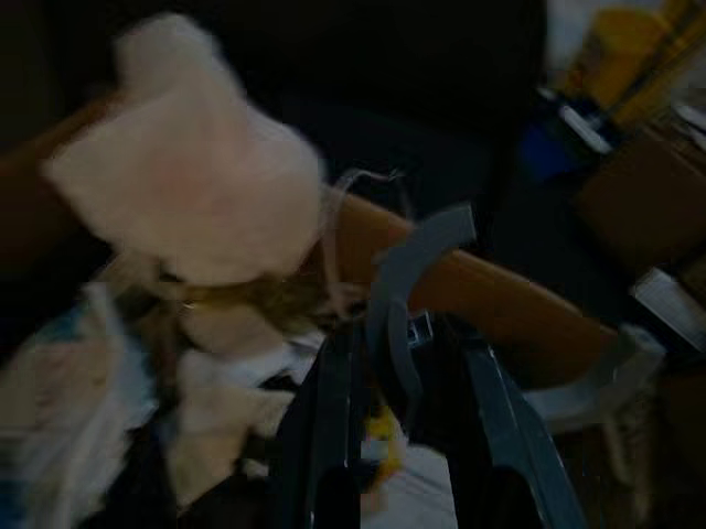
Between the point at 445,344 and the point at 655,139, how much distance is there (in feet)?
3.350

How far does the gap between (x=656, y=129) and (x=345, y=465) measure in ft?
3.525

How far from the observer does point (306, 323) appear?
32.1 centimetres

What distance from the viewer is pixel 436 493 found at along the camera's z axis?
0.951 ft

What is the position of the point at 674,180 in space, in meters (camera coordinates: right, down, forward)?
(0.616, -0.164, 0.880)

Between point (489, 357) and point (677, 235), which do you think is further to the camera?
point (677, 235)

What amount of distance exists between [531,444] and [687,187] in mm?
1019

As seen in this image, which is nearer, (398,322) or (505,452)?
(505,452)

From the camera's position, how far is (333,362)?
8.6cm

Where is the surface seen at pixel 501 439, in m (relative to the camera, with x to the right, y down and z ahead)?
(0.022, 0.027, 0.069)

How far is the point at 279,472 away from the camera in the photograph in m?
0.069

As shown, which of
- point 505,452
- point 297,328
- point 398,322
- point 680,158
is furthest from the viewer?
point 680,158

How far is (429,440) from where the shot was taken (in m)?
0.094

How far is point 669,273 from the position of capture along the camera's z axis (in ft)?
2.995

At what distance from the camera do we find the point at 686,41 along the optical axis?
1.037 metres

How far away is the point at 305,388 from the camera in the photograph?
83 millimetres

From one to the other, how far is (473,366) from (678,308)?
101.3 centimetres

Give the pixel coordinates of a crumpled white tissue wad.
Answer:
(199,187)
